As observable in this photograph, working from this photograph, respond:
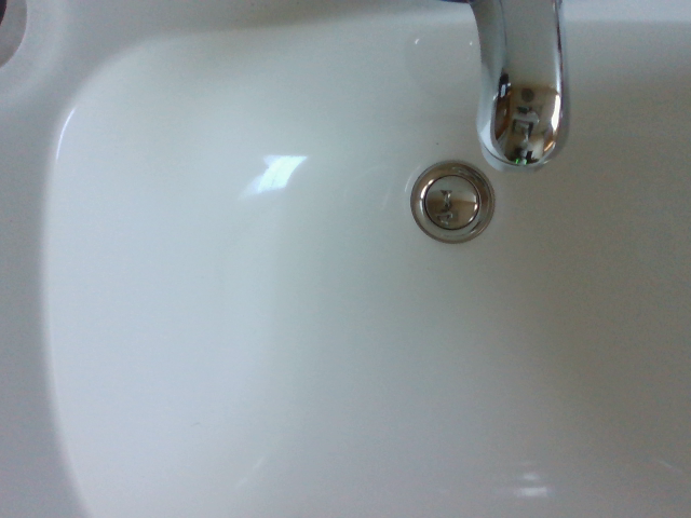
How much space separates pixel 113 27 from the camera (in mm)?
301

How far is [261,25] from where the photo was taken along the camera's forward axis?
0.301 m

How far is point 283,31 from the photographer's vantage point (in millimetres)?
301

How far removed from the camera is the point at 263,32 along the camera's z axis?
0.301 m

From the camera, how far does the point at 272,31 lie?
11.84 inches

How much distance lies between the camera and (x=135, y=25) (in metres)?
0.300

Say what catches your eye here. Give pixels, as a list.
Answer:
- faucet spout (523, 98)
- drain (450, 202)
- white basin (216, 357)

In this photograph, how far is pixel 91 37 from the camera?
30.1cm

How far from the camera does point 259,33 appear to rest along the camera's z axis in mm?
301
